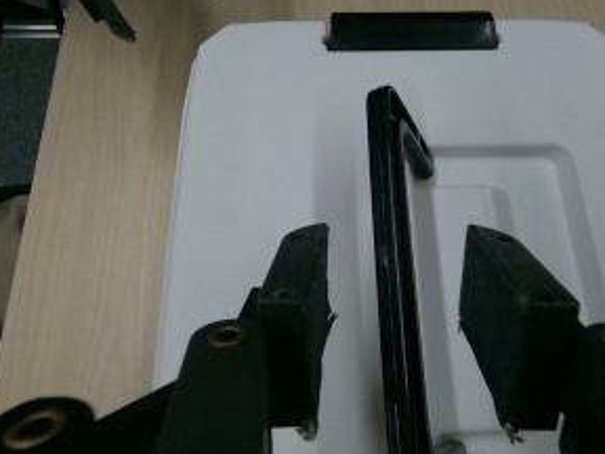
> Work out how far the white lidded plastic storage box located at (251, 154) is from the camera's viewpoint. Use cm. Leave out the unit.
17.2
> I'm trying to figure out if pixel (351, 179) or pixel (82, 303) is closer to the camera. Which?
pixel (351, 179)
> Estimate the distance between the camera and pixel (454, 265). Use cm. Leave out the unit.
14.8
